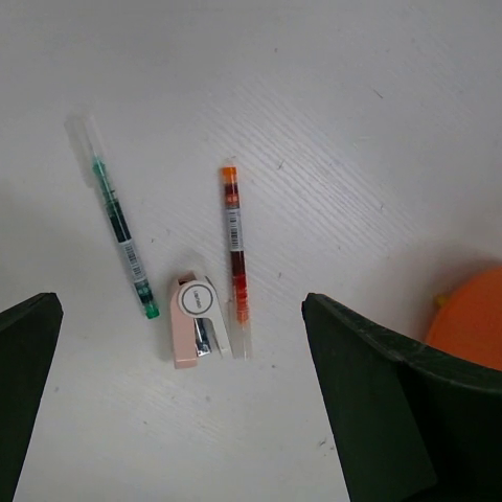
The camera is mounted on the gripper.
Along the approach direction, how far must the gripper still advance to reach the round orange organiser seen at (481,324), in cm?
Roughly 5.5 centimeters.
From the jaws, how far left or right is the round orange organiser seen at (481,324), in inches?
For the round orange organiser seen at (481,324): 7.8 inches to the right.
